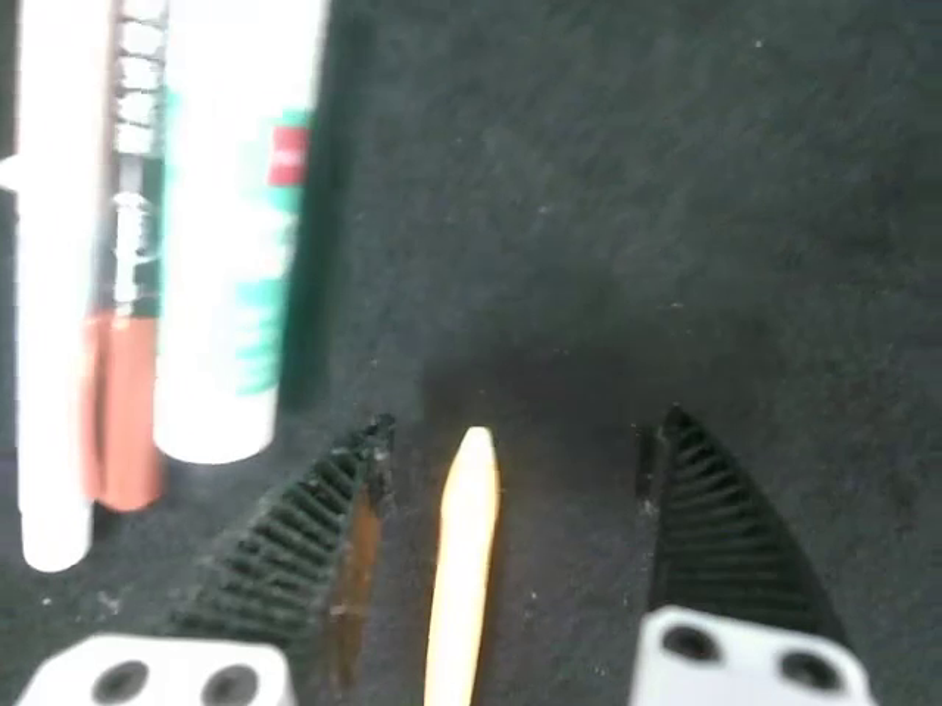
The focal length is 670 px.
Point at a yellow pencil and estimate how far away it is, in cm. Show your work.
Pixel: (459, 559)
Endpoints: (436, 564), (489, 569)
Apparent size = sqrt((489 - 436)^2 + (569 - 564)^2) = 53 px
Real size: about 1.1 cm
Distance from the camera = focal length * real size / apparent size = 670 * 1.1 / 53 = 13.9 cm
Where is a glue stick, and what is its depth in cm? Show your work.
Pixel: (237, 237)
Endpoints: (161, 221), (294, 235)
Apparent size = sqrt((294 - 161)^2 + (235 - 221)^2) = 134 px
Real size: about 2.0 cm
Distance from the camera = focal length * real size / apparent size = 670 * 2.0 / 134 = 10.0 cm
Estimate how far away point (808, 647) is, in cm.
7.6
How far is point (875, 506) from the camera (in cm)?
14.5
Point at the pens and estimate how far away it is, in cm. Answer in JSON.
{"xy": [81, 294], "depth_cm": 11.2}
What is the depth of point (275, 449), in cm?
13.6
